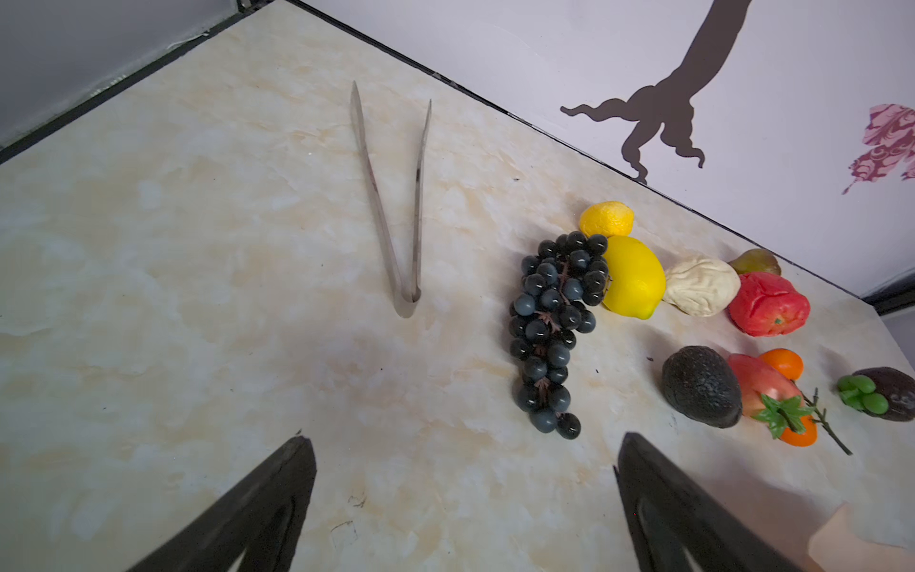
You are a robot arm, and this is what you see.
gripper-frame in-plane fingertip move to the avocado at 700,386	Right: 20.5 cm, down: 11.6 cm
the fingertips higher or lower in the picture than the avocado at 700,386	Lower
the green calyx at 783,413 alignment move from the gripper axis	Right: 30.8 cm, down: 16.2 cm
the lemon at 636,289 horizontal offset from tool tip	Right: 16.6 cm
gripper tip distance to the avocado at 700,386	27.3 cm
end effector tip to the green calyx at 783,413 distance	37.9 cm
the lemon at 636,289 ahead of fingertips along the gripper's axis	19.8 cm
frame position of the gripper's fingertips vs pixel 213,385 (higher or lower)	Lower
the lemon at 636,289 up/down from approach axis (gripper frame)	Down: 6.0 cm
